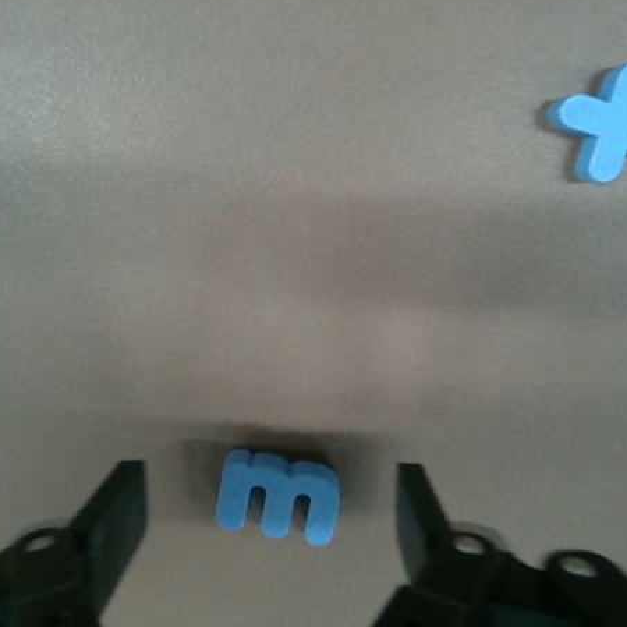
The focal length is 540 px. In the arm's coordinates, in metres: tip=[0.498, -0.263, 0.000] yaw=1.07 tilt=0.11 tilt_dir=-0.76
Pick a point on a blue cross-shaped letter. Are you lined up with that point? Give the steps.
Blue cross-shaped letter: at (610, 119)
Spot straight below the gripper: (270, 502)
Error right in the image ~ 0.091 m
Error up in the image ~ 0.109 m
Image right, in the arm's axes = (cos(yaw), sin(yaw)) = (cos(1.07), sin(1.07)) = (0.480, 0.877)
Image up, in the arm's axes = (-sin(yaw), cos(yaw)) = (-0.877, 0.480)
Move = error right * image right + error up * image up = 0.091 * (0.480, 0.877) + 0.109 * (-0.877, 0.480) = (-0.052, 0.132) m
Goal = tip + move = (0.498, -0.263) + (-0.052, 0.132) = (0.446, -0.131) m
Length of the move = sqrt((-0.052)**2 + 0.132**2) = 0.142 m
Lined up (within 0.02 m)? 0.142 >= 0.02, so no
